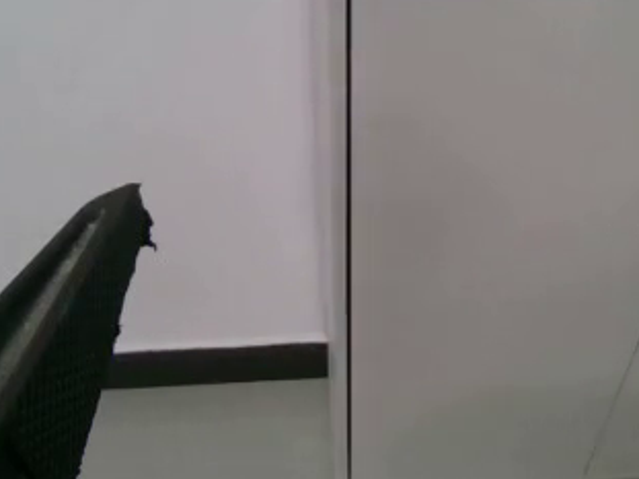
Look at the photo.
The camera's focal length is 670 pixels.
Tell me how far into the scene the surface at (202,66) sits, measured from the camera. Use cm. 61.0 centimeters
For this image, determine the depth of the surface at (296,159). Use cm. 66.9 centimeters
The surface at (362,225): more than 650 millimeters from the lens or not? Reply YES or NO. NO
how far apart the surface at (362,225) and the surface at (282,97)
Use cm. 25.8 centimeters
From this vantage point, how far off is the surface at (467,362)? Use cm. 51.0 centimeters
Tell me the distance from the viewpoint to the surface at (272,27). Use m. 0.590 meters
